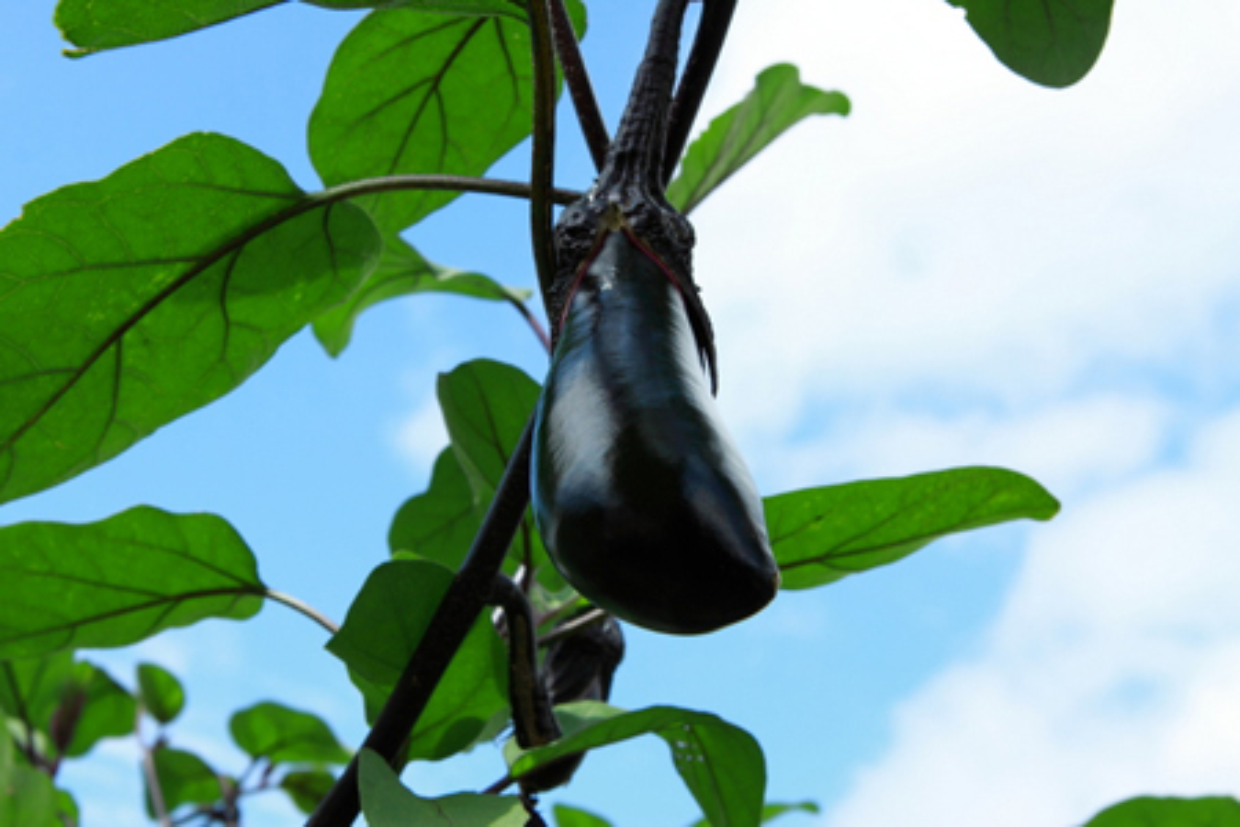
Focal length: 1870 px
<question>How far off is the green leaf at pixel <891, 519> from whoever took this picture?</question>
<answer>73.3 cm</answer>
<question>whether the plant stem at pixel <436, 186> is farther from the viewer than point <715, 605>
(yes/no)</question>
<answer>yes</answer>
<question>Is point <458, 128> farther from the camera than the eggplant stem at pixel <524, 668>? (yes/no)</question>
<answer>yes</answer>
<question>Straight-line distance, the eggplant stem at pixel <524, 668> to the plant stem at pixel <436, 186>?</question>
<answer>18.8 cm</answer>
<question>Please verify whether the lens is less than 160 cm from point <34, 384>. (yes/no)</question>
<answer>yes</answer>
